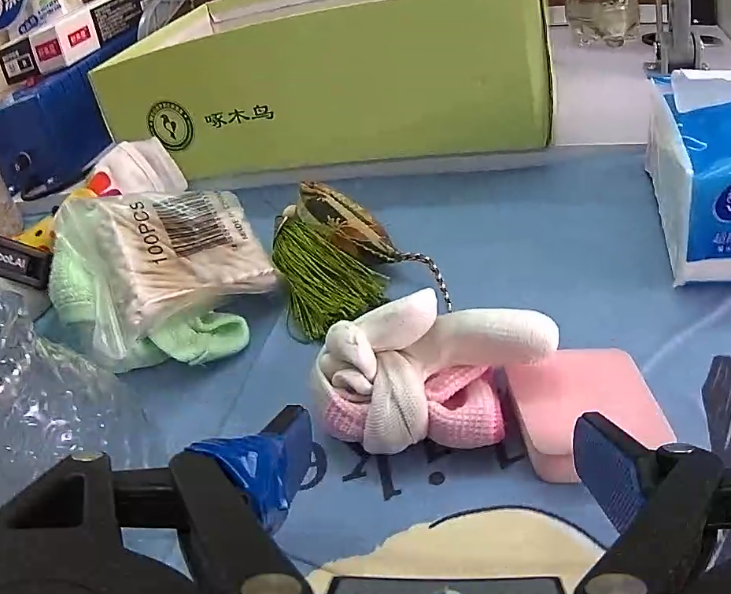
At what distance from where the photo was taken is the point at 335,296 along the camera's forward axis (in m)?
0.24

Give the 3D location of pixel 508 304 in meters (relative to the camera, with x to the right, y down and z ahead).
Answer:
(0.058, 0.003, 0.233)

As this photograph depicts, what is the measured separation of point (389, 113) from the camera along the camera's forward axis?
297mm

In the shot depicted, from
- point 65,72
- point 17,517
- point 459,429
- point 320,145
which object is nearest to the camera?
point 17,517

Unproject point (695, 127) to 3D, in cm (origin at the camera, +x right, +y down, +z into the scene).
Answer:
(12.5, -6.5, 19.2)

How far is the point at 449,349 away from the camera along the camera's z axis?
0.17 metres

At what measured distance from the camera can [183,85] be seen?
0.32 m

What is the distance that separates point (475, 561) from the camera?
0.16m

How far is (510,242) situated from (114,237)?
175mm

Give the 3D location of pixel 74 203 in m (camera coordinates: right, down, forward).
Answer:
(-0.135, -0.041, 0.244)

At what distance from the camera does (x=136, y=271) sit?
0.23 metres

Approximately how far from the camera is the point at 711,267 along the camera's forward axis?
19.7cm

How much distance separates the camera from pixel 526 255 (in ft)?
0.83

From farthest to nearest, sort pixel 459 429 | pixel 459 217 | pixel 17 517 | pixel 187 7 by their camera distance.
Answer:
pixel 187 7 → pixel 459 217 → pixel 459 429 → pixel 17 517

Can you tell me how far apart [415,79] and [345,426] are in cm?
18.0

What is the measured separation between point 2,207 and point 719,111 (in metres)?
0.50

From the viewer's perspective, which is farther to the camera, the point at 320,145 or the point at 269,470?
the point at 320,145

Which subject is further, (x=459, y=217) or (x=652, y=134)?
(x=459, y=217)

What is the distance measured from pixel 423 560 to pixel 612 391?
0.08 metres

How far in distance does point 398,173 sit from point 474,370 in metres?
0.18

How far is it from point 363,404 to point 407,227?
0.13 m

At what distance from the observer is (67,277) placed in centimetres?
23.8

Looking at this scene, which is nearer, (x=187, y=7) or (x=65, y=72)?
(x=65, y=72)
